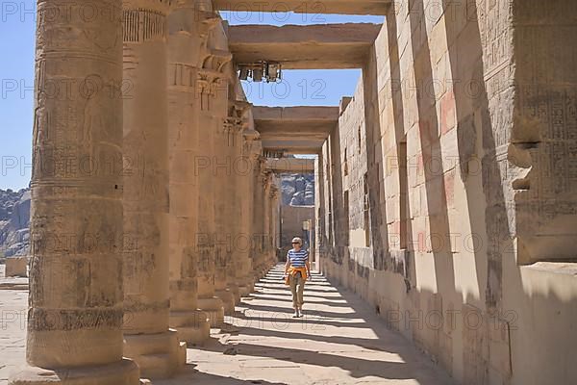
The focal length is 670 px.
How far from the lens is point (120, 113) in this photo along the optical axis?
5609 mm

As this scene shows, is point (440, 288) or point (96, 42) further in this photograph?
point (440, 288)

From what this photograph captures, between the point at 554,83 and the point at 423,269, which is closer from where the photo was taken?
the point at 554,83

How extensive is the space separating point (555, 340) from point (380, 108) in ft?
28.1

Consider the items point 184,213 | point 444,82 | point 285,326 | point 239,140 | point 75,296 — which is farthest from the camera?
point 239,140

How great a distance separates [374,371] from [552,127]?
144 inches

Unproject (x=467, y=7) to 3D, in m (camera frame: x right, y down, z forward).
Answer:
(1.79, -1.85, 6.72)

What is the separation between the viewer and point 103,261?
529cm

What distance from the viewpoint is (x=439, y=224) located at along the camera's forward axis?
8.09 m

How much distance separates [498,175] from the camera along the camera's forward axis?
19.1 feet

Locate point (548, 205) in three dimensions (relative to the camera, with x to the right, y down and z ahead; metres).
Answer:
(2.05, 0.10, 5.32)

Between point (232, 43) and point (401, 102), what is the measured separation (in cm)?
589

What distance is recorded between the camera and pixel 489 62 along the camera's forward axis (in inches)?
238

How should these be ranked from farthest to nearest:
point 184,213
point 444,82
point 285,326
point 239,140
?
point 239,140 → point 285,326 → point 184,213 → point 444,82

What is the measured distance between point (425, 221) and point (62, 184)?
16.6 feet

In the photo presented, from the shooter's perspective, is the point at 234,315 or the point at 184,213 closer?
the point at 184,213

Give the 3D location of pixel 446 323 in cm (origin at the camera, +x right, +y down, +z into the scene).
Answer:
(181, 150, 770)

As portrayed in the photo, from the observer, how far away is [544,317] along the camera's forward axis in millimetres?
4762

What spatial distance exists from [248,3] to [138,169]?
21.3 ft

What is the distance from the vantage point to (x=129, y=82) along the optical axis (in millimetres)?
7336

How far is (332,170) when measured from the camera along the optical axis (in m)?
24.4

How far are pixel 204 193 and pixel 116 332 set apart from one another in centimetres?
690

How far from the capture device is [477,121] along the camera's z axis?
21.1 ft
